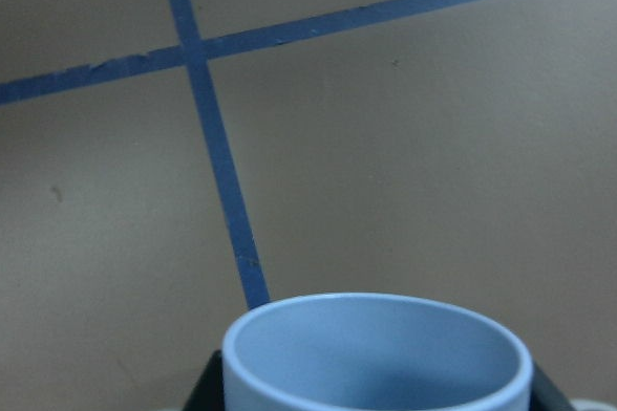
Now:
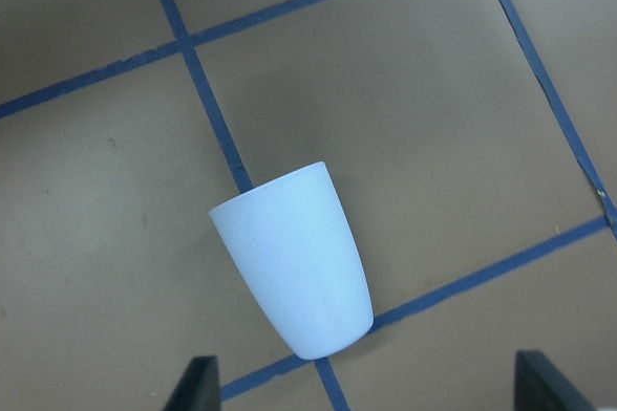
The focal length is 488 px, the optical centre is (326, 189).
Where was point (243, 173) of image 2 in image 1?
[257, 273]
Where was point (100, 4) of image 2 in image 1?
out of view
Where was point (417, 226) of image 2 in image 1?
hidden
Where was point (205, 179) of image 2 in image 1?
[195, 273]
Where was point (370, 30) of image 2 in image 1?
[479, 71]
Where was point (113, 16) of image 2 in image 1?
out of view
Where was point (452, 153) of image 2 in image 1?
[580, 278]
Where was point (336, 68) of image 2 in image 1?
[420, 123]
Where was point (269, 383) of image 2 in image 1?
out of view
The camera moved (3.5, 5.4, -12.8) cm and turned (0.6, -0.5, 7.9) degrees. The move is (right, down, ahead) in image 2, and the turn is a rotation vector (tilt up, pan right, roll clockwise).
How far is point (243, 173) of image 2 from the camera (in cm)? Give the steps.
In image 1: (257, 273)
Lens distortion: small
Without the rotation = (257, 273) rotated by (-0.6, 0.5, -7.9) degrees = (274, 287)
Parallax in y = 287 - 173 = 114 px
Pixels from centre = 287 - 189 = 98 px
Depth = (focal length * move down - pixels from centre * move ahead) / parallax = (488 * 5.4 - 98 * (-12.8)) / 114 = (2635.2 - (-1254.4)) / 114 = 3889.6 / 114 = 34.1 cm
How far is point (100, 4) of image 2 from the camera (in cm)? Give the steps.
In image 1: out of view, so can't triangulate
Depth by eye ~ 35.3 cm
